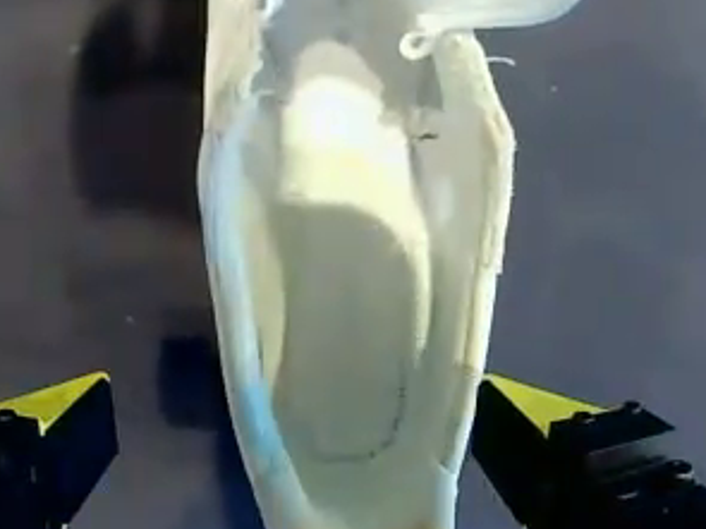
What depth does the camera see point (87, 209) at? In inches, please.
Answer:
8.1 inches
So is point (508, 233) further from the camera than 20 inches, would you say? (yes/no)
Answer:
No
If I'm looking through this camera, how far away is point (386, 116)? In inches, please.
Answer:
7.7 inches
